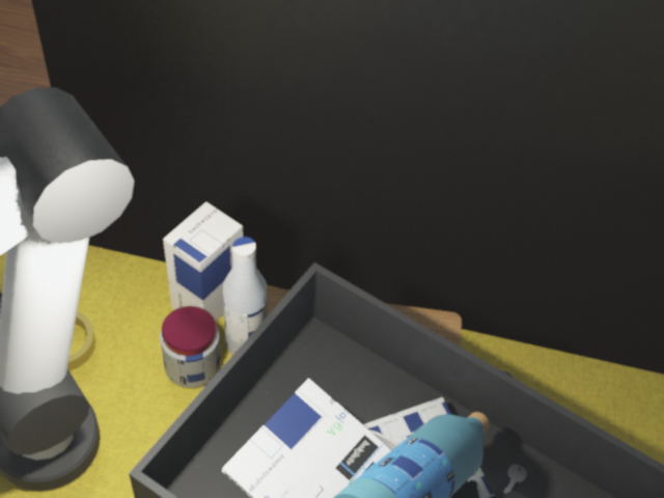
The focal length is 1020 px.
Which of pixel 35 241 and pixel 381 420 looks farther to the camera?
pixel 381 420

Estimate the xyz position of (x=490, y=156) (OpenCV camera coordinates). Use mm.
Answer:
(258, -151, 1669)

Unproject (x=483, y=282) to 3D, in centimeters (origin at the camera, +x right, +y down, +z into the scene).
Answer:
(28.6, 6.4, 193.1)

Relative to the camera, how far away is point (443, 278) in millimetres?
1949

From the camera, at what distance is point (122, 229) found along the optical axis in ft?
6.788

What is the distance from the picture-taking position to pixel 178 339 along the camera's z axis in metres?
1.398

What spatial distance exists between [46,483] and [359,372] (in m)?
0.459

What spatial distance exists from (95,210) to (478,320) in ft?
3.742

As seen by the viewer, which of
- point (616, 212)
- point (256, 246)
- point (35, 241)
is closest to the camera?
point (35, 241)

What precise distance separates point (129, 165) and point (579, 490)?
100.0cm

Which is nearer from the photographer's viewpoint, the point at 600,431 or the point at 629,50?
the point at 600,431

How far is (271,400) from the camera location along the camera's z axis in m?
1.457

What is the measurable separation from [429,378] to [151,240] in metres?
0.811

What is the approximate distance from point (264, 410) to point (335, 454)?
0.189 m

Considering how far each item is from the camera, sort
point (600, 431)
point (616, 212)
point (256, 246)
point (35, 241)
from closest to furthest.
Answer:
point (35, 241) → point (600, 431) → point (616, 212) → point (256, 246)

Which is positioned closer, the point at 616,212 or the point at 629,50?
the point at 629,50

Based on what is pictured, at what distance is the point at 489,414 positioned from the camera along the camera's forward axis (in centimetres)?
144.2

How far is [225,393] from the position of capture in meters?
1.382

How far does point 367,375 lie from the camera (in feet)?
4.894

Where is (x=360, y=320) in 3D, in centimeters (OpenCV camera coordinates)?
(4.1, 10.2, 147.5)

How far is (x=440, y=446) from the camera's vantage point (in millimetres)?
1239

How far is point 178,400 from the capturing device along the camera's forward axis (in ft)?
4.767

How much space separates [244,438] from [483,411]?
0.338 m
